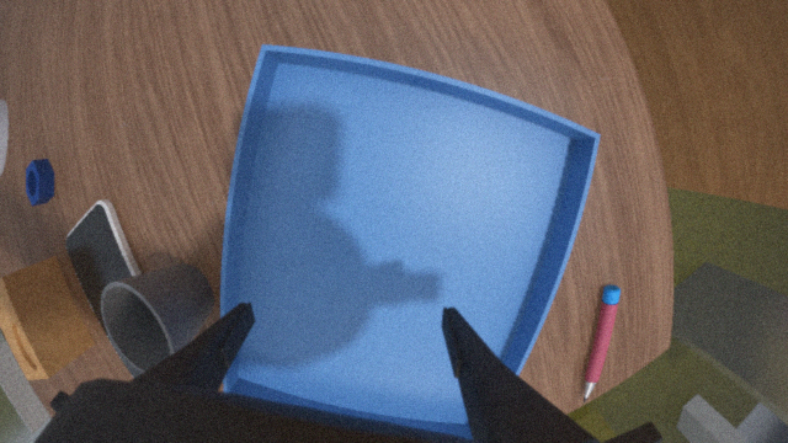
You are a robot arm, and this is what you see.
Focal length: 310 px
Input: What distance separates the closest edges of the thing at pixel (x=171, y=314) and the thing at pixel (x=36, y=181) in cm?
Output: 14.1
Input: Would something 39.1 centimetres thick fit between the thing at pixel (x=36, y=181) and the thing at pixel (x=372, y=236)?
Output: No
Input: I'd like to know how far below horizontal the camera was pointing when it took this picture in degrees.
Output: 79
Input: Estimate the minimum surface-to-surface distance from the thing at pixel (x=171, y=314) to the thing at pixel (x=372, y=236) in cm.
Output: 1.2
